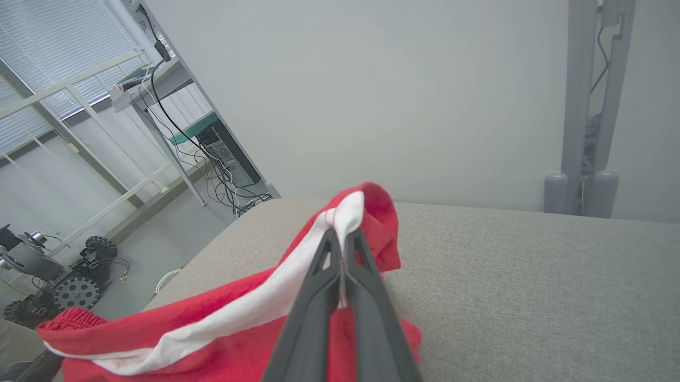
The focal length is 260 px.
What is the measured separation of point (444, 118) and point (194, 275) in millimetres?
610

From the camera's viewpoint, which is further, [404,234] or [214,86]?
[214,86]

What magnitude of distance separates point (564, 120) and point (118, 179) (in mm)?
2439

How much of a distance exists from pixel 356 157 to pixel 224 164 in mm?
1096

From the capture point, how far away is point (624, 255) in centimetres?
22.6

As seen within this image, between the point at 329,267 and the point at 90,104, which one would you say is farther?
the point at 90,104

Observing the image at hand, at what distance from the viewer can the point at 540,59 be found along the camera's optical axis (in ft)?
1.306

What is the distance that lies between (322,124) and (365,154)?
14.5 centimetres

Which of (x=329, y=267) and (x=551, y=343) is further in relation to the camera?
(x=551, y=343)

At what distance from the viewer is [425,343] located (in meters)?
0.233

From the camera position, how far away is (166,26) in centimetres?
75.2

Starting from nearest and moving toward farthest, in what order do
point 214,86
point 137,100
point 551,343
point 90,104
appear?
point 551,343 → point 214,86 → point 137,100 → point 90,104

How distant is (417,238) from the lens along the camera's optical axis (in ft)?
1.144

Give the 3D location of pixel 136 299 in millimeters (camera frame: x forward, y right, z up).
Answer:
(1198, -945, -411)

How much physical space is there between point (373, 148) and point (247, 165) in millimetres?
1108

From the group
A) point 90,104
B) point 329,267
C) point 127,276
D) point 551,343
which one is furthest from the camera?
point 90,104

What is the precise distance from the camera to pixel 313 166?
85.7cm

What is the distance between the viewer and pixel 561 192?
48.5cm

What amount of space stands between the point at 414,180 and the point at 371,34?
338 millimetres

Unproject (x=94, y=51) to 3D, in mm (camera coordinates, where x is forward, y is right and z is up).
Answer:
(1733, -1703, 1115)

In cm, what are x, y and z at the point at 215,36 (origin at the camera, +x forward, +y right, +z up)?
(69.5, -33.5, 47.5)

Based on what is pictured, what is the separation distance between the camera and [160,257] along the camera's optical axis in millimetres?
1439

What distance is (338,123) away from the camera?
692 millimetres
